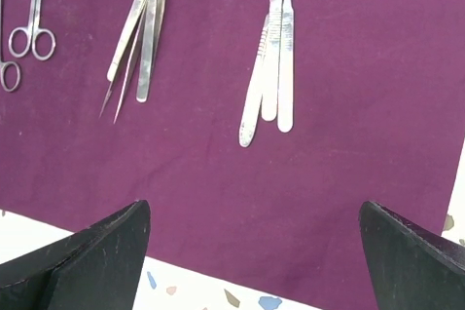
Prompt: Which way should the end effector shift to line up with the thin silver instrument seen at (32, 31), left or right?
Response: left

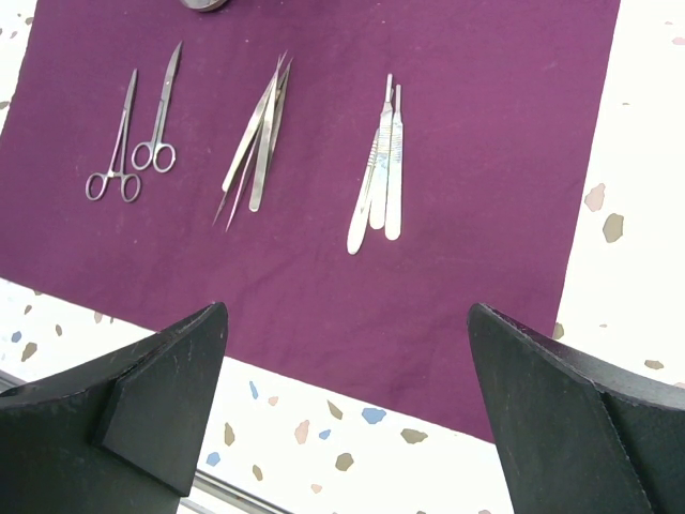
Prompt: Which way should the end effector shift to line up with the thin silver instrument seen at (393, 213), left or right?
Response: right

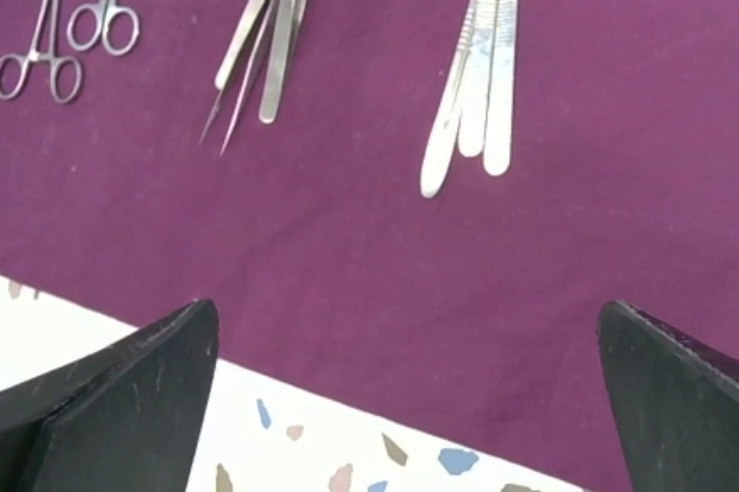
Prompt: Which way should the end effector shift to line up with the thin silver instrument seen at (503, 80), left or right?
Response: right

